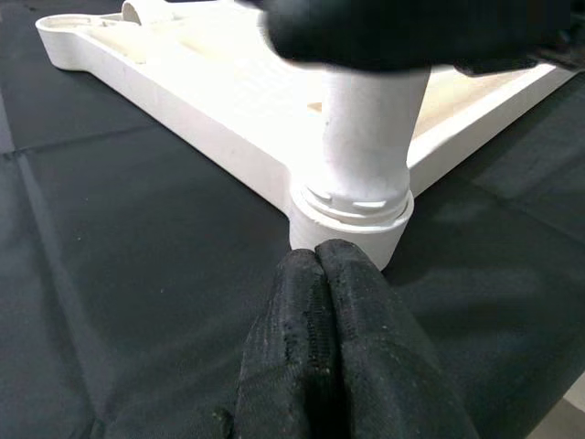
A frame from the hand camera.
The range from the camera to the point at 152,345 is 16.1 cm.
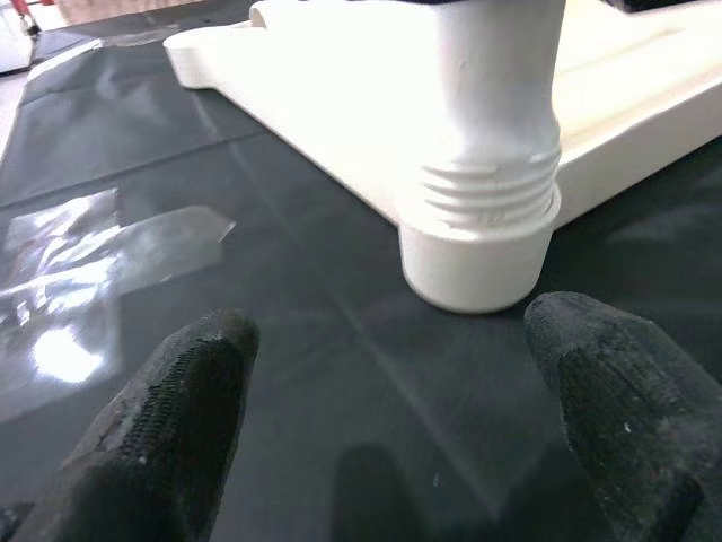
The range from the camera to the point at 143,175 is 30.2 cm.
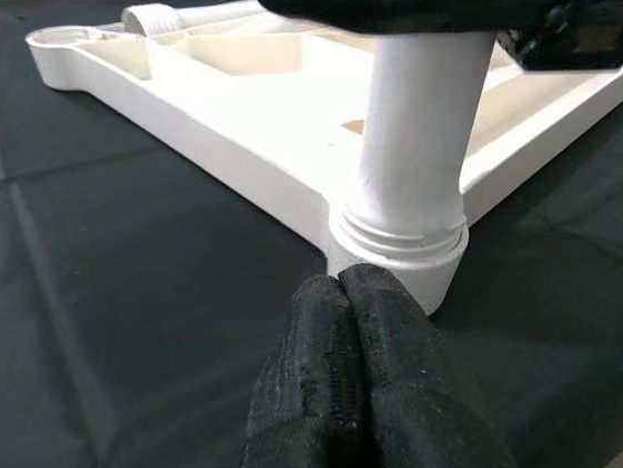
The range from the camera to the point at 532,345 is 19.3 cm.
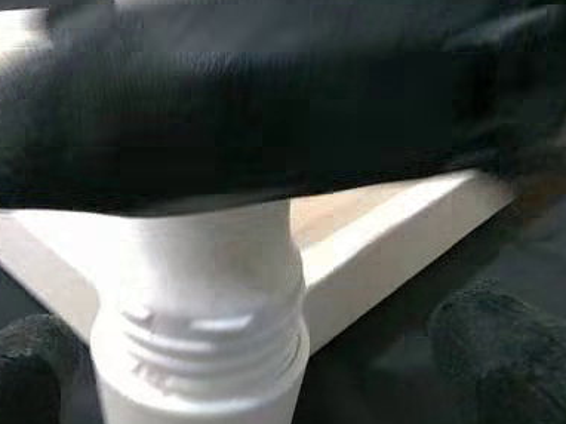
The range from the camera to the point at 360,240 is 18.3 cm.
